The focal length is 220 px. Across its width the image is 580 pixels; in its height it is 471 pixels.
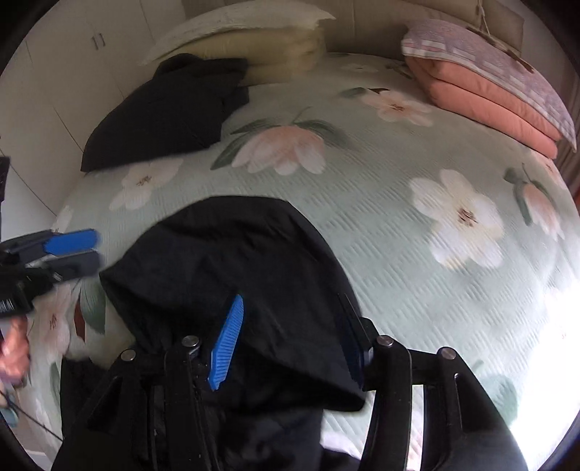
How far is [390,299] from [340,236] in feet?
0.357

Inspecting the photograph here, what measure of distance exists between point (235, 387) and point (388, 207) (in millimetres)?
316

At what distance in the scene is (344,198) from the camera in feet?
1.085

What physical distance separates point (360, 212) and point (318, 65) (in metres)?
0.726

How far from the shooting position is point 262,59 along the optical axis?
47.5cm

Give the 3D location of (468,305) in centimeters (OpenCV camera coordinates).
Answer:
(24.6, 9.0, 22.3)

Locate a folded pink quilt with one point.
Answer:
(486, 90)

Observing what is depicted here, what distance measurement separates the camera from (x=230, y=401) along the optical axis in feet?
0.600

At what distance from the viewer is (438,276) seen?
0.251 m

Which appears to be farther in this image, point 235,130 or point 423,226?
point 235,130

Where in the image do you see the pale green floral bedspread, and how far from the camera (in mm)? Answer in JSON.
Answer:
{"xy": [398, 225], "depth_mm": 297}

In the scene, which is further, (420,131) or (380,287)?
(420,131)

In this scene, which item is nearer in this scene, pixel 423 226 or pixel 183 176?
pixel 423 226

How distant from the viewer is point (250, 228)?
27.5 cm

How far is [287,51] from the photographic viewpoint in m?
0.454

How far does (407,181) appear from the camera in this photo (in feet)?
1.096

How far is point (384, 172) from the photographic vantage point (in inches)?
13.72

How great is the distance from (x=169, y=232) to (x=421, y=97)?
74.7cm

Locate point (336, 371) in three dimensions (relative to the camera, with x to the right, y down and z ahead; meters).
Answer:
(0.048, 0.136, 0.197)
